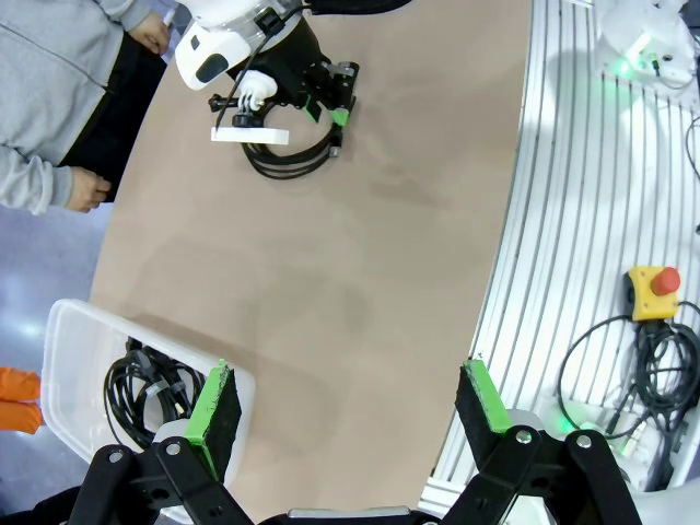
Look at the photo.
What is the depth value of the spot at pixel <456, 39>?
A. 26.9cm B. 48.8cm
B. 48.8cm
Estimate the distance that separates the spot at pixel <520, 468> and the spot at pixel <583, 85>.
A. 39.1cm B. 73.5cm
B. 73.5cm
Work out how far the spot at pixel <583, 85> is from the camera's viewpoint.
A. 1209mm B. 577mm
B. 577mm
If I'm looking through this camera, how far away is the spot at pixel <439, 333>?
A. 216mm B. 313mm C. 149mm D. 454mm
D. 454mm
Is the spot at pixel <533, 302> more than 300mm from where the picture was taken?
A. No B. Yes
B. Yes
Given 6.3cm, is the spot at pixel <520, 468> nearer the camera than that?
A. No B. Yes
A. No
